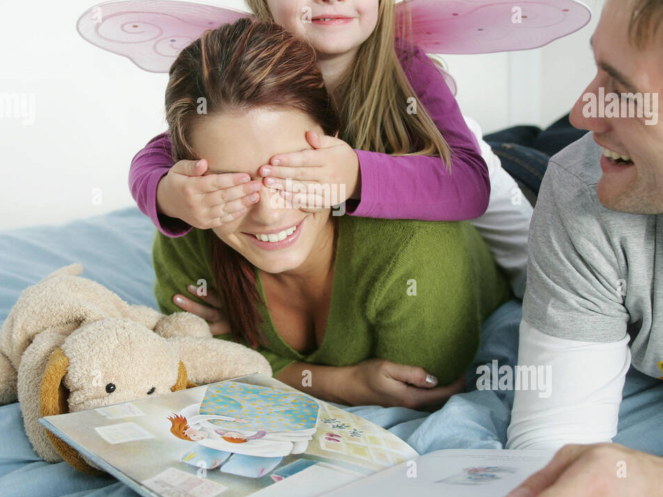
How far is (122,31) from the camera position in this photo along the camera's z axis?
4.57 ft

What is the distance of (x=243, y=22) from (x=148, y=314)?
18.9 inches

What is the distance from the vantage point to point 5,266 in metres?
1.72

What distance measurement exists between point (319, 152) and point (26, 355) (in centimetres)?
48

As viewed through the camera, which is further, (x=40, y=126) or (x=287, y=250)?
(x=40, y=126)

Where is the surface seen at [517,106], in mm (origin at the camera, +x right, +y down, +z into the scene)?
(721, -550, 2976)

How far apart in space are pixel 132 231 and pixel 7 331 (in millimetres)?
945

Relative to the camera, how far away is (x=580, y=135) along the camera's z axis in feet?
6.23

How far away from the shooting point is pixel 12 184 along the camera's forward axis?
2.39 metres

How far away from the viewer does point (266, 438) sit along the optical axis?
2.95ft

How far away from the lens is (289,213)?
109 centimetres

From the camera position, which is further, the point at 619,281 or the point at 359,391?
the point at 359,391

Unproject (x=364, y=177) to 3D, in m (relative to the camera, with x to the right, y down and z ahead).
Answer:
(0.05, -0.10, 1.11)

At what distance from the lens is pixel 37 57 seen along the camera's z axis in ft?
7.64

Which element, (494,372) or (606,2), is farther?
(494,372)

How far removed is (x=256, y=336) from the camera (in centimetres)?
131

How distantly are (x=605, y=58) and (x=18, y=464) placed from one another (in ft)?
2.92

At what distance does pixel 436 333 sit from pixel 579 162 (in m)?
0.34

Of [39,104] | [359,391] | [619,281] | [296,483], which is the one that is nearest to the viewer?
[296,483]

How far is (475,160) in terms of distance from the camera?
1260 millimetres

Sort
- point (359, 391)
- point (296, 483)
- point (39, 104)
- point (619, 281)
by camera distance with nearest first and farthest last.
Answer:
point (296, 483) → point (619, 281) → point (359, 391) → point (39, 104)

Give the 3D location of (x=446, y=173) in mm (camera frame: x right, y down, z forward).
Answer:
(177, -116, 1181)

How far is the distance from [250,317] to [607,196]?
2.06 ft
